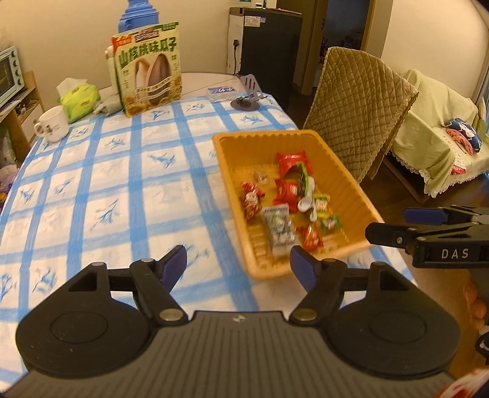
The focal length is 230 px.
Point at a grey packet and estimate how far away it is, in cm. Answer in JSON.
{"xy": [278, 227], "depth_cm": 32.8}
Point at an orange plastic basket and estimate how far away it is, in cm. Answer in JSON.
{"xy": [351, 196], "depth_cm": 34.4}
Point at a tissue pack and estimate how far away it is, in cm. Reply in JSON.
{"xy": [79, 99], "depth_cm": 55.2}
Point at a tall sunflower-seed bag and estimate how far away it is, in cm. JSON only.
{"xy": [150, 67], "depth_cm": 52.0}
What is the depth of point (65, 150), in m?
0.468
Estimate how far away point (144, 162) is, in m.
0.443
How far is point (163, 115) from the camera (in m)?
0.582
